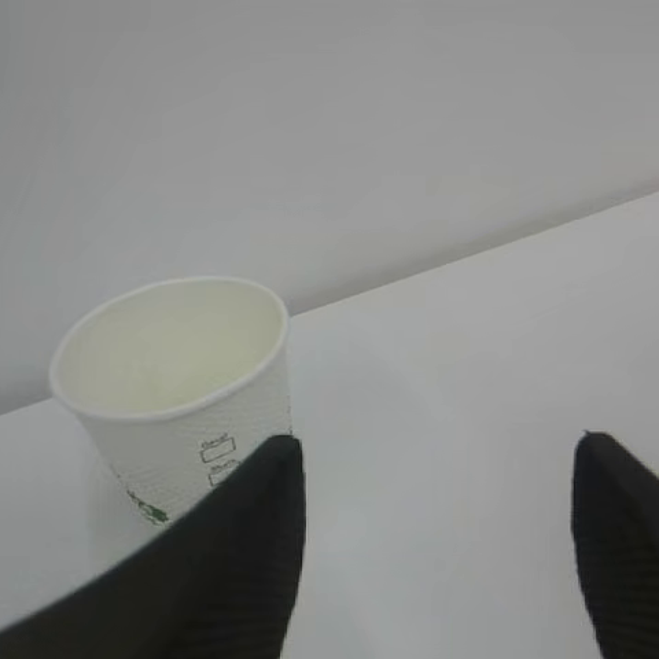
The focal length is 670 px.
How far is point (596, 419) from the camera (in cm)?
37.3
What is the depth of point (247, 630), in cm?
8.6
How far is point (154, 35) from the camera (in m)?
0.362
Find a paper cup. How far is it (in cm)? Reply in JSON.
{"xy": [170, 371], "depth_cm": 30.8}
